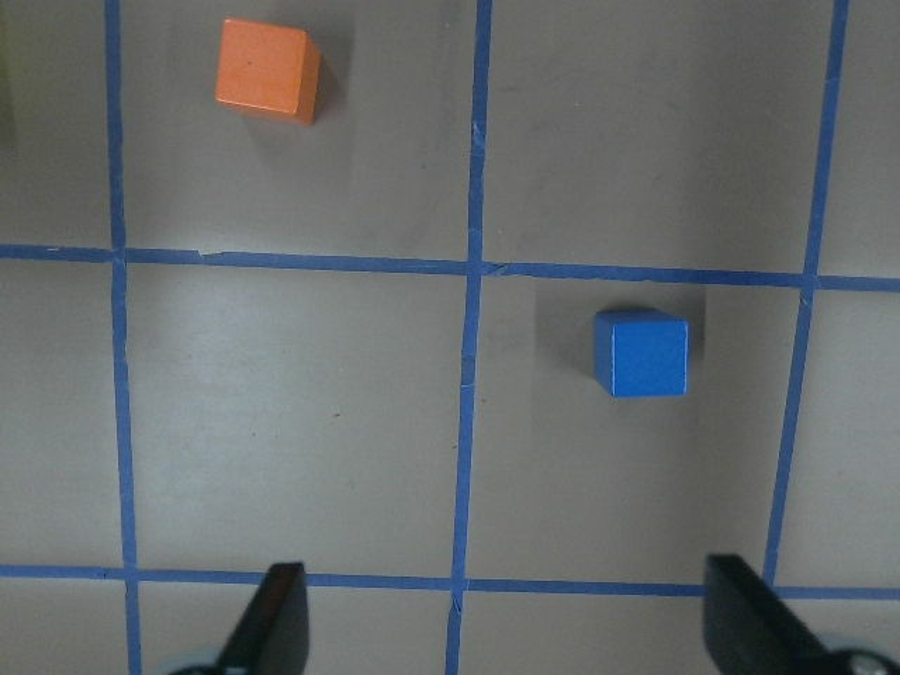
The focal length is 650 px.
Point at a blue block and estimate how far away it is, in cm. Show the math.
Position in the image: (641, 343)
Edges: (595, 353), (686, 353)
Span in pixels = 686 - 595 = 91 px
Physical span ≈ 5.9 cm
Depth = focal length · physical span / span in pixels = 650 · 5.9 / 91 = 42.1 cm
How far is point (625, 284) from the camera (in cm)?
45.6
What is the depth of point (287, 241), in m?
0.45
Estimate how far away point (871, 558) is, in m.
0.49
